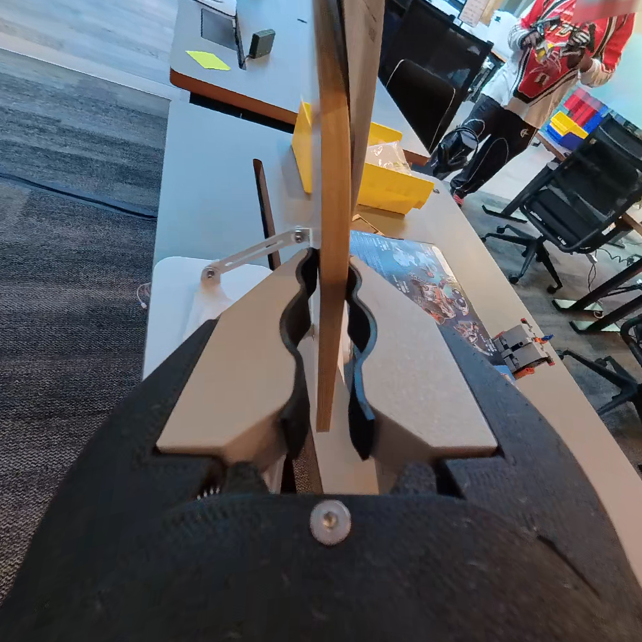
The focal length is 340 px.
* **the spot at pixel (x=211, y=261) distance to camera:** 0.480 metres
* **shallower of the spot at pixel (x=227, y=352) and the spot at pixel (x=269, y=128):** the spot at pixel (x=227, y=352)
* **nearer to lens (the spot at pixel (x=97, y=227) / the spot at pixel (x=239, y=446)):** the spot at pixel (x=239, y=446)
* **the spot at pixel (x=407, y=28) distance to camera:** 1.485 metres
